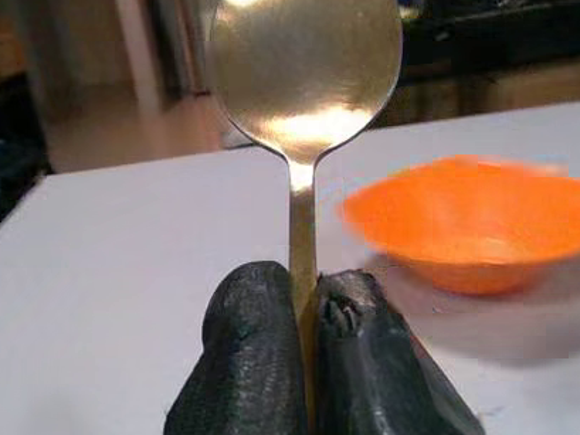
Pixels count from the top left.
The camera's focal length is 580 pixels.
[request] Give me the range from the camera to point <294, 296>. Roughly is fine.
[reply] 0.09 m or so.
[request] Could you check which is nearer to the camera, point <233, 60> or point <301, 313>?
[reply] Point <301, 313> is the nearer one.
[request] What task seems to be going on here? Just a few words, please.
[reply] Gripping and moving a spoon
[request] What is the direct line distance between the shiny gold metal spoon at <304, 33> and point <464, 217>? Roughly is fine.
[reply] ~0.39 m
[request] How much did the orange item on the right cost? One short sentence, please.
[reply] The photo can't tell me its price.
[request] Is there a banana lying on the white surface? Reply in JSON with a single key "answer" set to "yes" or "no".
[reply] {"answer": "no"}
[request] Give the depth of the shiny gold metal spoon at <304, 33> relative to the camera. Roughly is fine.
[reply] About 0.12 m.
